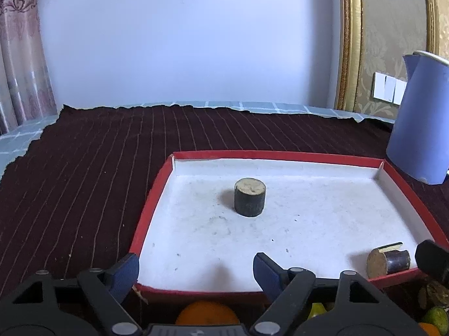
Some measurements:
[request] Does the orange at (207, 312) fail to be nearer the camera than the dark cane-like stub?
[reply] no
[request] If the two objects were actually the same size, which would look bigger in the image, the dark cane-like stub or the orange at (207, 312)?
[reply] the orange
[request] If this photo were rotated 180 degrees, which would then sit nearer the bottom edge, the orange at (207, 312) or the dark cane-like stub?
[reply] the dark cane-like stub
